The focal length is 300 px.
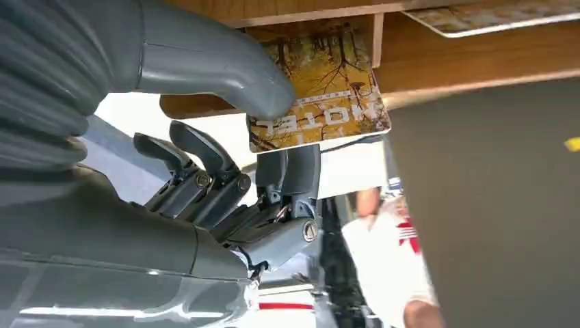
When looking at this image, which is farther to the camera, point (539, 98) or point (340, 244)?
point (340, 244)

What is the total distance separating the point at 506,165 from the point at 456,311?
0.457 feet

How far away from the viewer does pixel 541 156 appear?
0.831 feet

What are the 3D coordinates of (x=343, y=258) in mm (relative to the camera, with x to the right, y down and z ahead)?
(351, 611, 1955)

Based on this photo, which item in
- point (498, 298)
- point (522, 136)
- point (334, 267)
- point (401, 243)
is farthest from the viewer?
point (334, 267)

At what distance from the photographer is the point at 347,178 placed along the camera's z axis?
1.743 feet

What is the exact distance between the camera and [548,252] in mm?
205

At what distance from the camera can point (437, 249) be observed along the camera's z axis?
0.759 ft

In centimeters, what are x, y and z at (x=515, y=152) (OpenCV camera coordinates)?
(20.2, -1.2, 26.4)

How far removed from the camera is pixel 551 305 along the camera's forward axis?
186 mm

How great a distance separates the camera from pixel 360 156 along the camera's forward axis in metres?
0.454

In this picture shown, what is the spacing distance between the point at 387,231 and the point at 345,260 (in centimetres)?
123.5

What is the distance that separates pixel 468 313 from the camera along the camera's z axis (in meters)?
0.197

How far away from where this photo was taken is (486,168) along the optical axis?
26.3cm

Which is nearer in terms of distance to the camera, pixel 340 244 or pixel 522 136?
pixel 522 136

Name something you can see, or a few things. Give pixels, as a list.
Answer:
- card (321, 102)

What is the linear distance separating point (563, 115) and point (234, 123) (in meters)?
0.330

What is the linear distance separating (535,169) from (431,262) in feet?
0.403
